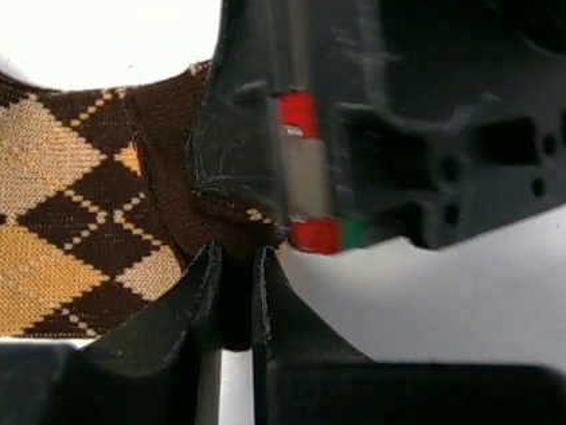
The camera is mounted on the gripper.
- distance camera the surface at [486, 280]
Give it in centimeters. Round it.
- Around 16 centimeters
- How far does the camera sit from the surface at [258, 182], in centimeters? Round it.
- Around 12 centimeters
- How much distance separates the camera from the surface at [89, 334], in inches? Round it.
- Around 6 inches
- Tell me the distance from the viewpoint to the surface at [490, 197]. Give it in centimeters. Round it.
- Around 7 centimeters
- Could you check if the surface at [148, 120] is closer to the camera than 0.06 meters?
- No
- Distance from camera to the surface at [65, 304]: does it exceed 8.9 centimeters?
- Yes
